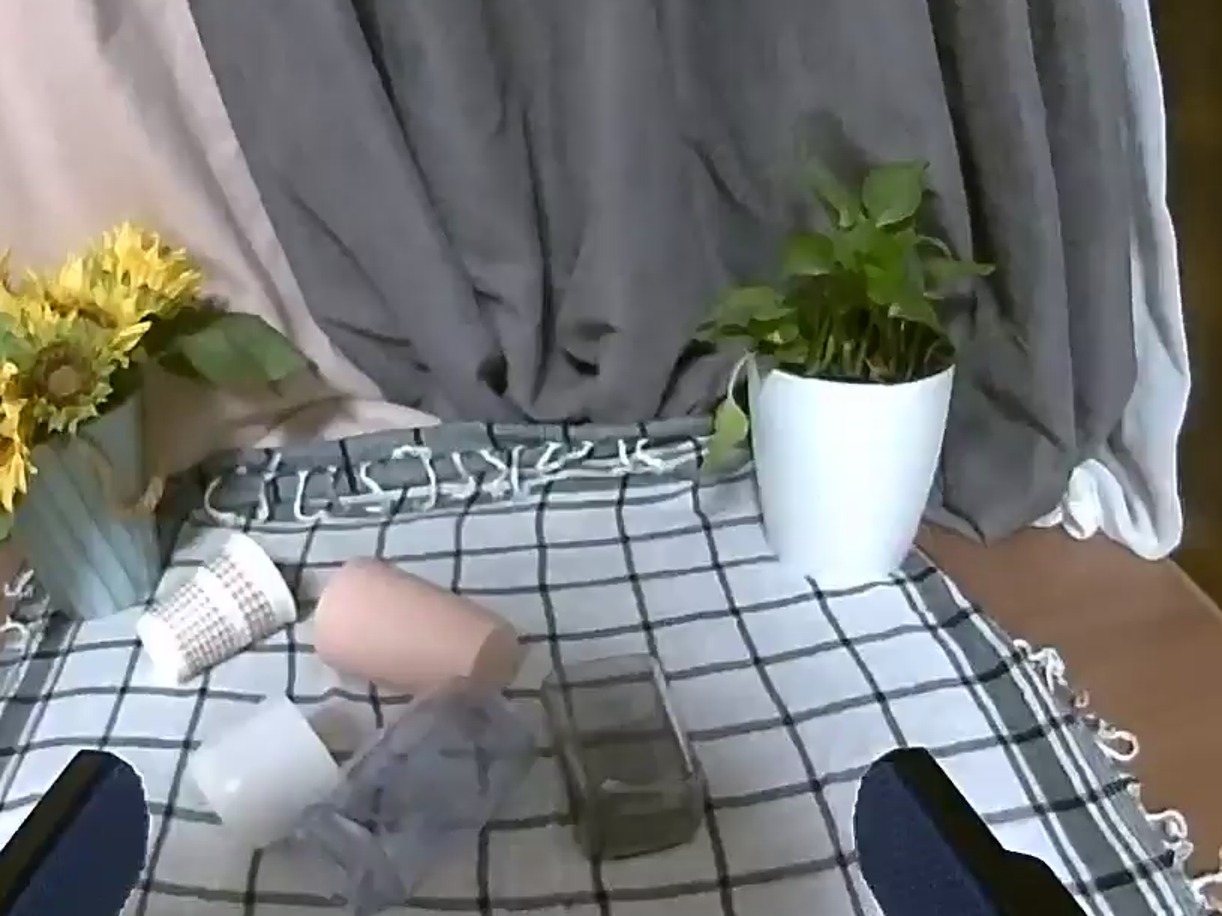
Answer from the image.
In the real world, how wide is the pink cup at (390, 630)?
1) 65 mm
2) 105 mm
1) 65 mm
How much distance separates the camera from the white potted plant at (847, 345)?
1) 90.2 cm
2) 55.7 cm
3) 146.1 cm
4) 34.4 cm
2) 55.7 cm
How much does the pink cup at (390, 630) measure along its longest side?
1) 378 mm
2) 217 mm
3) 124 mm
3) 124 mm
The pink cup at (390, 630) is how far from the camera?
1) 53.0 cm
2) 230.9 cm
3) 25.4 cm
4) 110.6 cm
1) 53.0 cm
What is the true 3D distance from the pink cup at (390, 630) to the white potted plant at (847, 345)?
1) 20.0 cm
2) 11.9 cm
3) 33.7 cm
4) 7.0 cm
3) 33.7 cm
